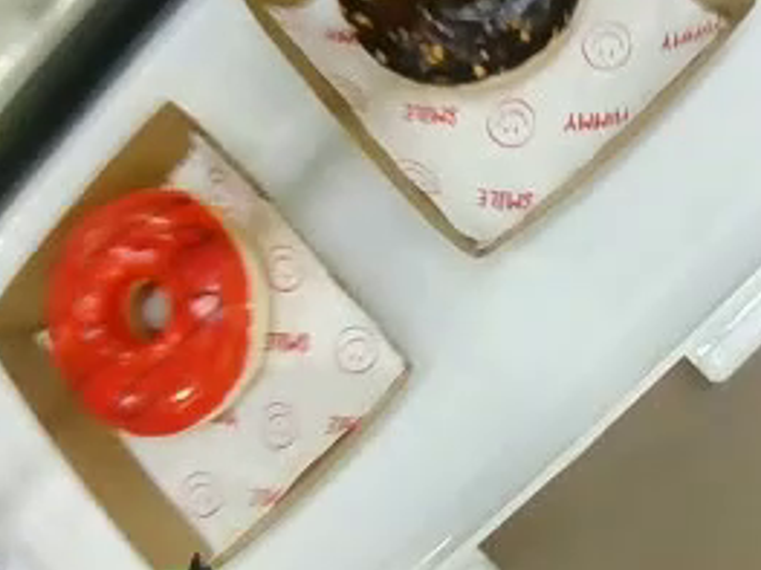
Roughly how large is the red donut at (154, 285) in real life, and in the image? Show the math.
Physical size ≈ 9.0 cm
Edge pixels: (100, 206), (207, 421)
Apparent size = √((207 - 100)² + (421 - 206)²) = 240 px
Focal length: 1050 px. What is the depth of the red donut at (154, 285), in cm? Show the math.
Depth = focal length · physical size / apparent size = 1050 · 9.0 / 240 = 39.4 cm
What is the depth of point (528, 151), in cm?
37.2
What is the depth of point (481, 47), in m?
0.354
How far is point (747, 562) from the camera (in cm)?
34.6
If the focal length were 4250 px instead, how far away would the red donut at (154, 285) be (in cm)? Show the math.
Depth = focal length · physical size / apparent size = 4250 · 9.0 / 240 = 159.4 cm
